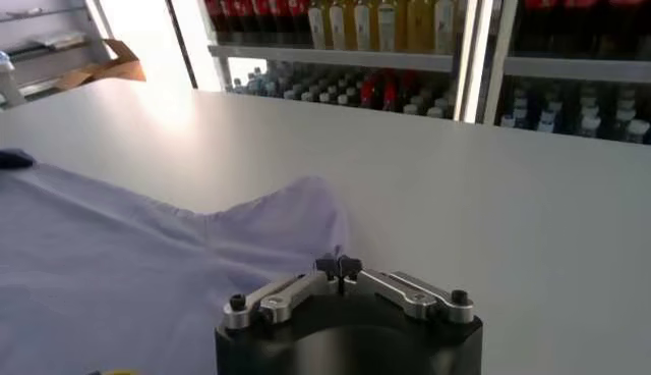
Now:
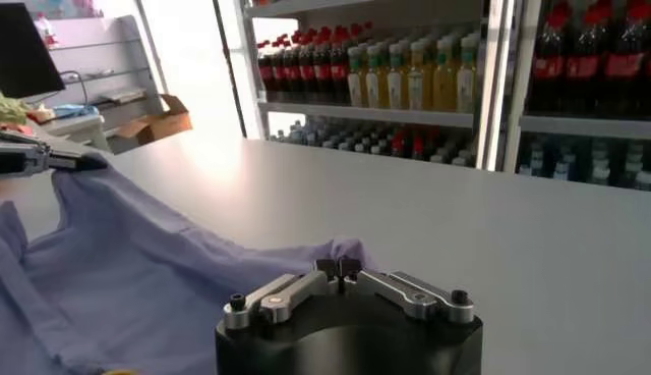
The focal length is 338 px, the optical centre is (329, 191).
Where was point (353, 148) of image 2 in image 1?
[318, 98]
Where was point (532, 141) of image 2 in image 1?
[515, 86]
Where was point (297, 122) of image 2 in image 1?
[257, 69]
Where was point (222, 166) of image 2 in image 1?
[137, 125]
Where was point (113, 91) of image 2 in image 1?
[45, 34]
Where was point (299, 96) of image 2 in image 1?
[254, 37]
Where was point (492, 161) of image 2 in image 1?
[472, 111]
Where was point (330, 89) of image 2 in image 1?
[288, 27]
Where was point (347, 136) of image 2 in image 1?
[311, 84]
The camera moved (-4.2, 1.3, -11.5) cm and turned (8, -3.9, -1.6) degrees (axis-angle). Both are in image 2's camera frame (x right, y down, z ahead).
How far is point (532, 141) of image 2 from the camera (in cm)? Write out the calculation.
Same point in image 1: (515, 86)
Lens distortion: small
Corrected for the turn = (515, 86) rotated by (-8, 3.9, 1.6) degrees = (542, 138)
Parallax in x = 542 - 532 = 10 px
Pixels from centre = 542 - 329 = 213 px
Depth = (focal length · move right - pixels from centre · move ahead) / parallax = (338 · (-4.2) - 213 · (-11.5)) / 10 = (-1419.6 - (-2449.5)) / 10 = 1029.9 / 10 = 103.0 cm
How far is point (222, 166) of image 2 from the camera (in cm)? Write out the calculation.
Same point in image 1: (137, 125)
Lens distortion: small
Corrected for the turn = (137, 125) rotated by (-8, 3.9, 1.6) degrees = (171, 170)
Parallax in x = 171 - 222 = -51 px
Pixels from centre = 171 - 329 = -158 px
Depth = (focal length · move right - pixels from centre · move ahead) / parallax = (338 · (-4.2) - (-158) · (-11.5)) / (-51) = (-1419.6 - 1817) / (-51) = -3236.6 / (-51) = 63.5 cm
